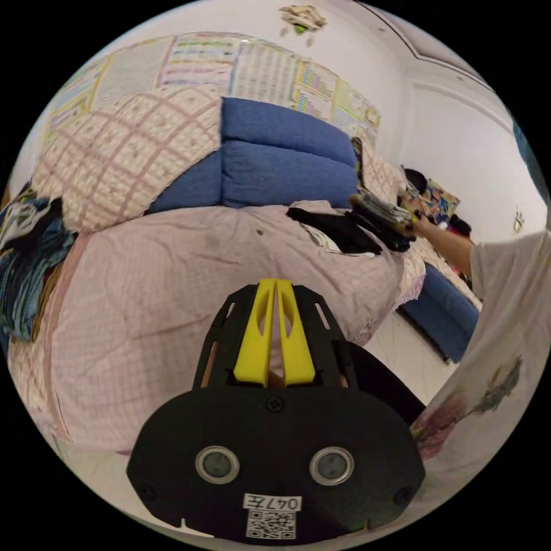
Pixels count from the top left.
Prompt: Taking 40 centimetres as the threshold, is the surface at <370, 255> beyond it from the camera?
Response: yes

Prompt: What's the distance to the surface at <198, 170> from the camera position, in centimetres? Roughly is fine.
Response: approx. 76 centimetres

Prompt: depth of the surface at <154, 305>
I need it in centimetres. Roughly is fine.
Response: approx. 37 centimetres

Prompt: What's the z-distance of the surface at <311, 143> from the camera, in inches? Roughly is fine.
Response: approx. 42 inches

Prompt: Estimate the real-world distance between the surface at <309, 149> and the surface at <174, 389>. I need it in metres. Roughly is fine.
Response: approx. 1.65 metres

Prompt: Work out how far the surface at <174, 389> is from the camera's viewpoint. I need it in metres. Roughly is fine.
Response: approx. 0.25 metres

